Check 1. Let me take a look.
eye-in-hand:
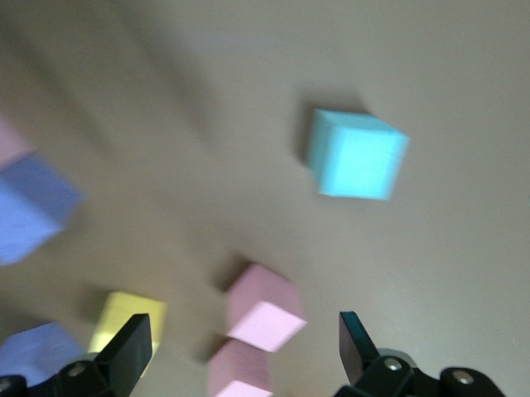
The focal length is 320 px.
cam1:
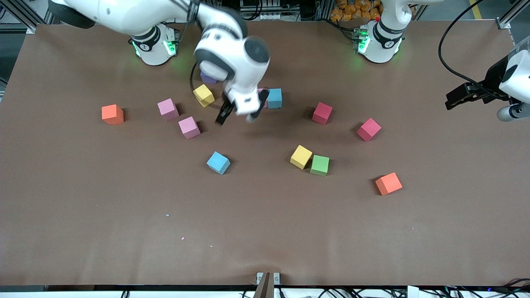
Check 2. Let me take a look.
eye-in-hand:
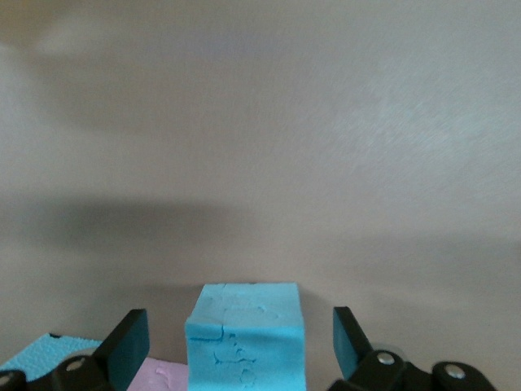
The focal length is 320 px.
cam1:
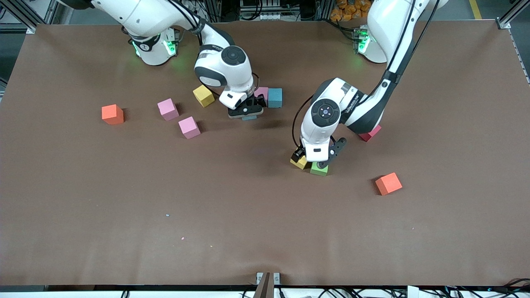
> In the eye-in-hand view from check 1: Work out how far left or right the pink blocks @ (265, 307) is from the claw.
1.0 cm right
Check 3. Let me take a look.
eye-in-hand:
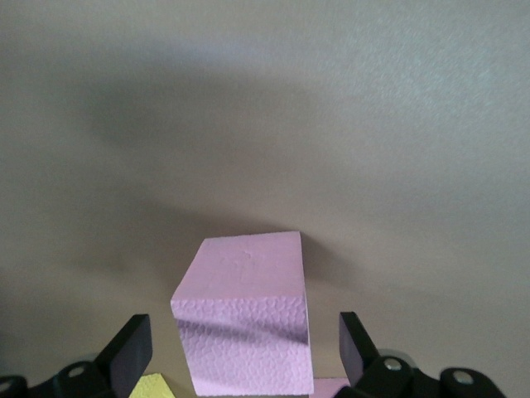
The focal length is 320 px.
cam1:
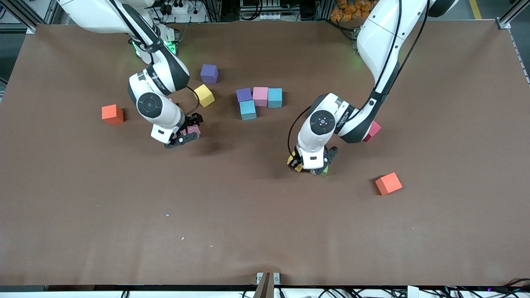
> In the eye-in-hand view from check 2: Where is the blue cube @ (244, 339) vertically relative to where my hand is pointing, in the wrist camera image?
0.6 cm down
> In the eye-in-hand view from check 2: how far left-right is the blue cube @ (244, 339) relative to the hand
0.2 cm right
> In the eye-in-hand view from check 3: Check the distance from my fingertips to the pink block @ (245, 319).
2.9 cm
